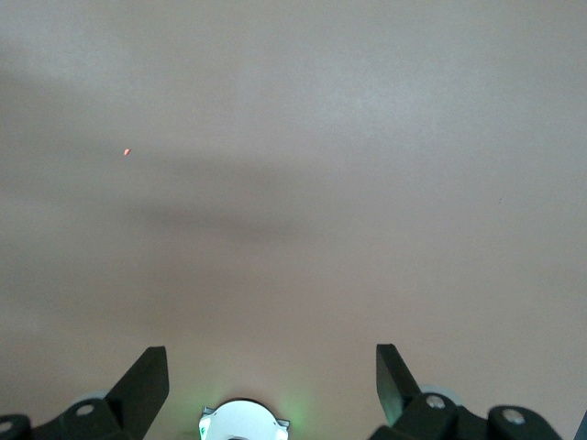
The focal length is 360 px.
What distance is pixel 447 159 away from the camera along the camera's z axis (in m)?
0.60

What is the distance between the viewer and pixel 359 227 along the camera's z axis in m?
0.64

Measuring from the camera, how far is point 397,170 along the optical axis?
614mm

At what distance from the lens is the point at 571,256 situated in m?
0.64

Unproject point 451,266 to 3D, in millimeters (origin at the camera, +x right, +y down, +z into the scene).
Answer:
(288, 83, 654)

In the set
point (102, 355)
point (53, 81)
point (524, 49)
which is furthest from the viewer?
point (102, 355)

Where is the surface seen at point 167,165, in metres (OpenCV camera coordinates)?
(-0.229, -0.100, 0.631)

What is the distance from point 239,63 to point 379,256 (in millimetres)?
414

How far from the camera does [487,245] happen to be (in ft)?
2.10

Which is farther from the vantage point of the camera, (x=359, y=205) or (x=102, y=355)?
(x=102, y=355)

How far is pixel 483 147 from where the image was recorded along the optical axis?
596 mm

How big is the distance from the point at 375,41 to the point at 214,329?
602 mm

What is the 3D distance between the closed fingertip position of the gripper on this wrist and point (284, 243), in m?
0.49

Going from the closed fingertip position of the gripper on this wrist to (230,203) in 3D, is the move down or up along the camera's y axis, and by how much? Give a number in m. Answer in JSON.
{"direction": "up", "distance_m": 0.091}

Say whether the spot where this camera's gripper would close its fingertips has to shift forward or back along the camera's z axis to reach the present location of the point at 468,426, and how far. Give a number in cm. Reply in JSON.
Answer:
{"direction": "back", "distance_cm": 6.4}

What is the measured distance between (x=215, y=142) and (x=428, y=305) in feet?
1.64

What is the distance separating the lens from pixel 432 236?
2.103 feet

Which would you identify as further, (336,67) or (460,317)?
(460,317)

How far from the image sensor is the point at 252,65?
0.58m

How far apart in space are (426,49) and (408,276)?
1.280 ft

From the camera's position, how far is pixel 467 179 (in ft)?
2.01

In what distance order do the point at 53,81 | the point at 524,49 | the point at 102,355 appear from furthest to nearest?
the point at 102,355, the point at 53,81, the point at 524,49

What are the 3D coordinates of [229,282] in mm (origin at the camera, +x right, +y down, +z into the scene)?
(-127, 118, 685)

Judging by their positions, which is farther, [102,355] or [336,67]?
[102,355]

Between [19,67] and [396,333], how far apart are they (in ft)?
2.72

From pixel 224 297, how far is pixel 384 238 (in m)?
0.33

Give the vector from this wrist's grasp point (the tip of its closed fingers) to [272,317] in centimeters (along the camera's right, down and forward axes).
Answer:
(-3.4, 13.0, 53.6)
